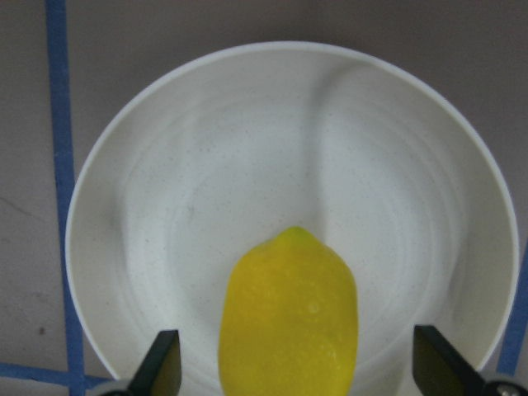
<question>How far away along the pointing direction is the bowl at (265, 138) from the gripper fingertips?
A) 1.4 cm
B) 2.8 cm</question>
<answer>B</answer>
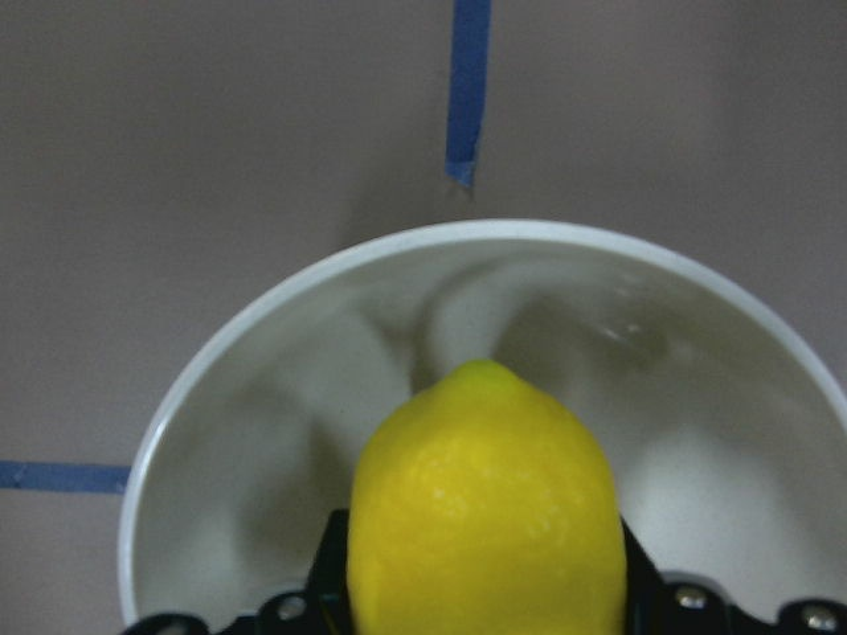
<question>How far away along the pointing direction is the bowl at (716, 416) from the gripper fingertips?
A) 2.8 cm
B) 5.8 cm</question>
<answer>A</answer>
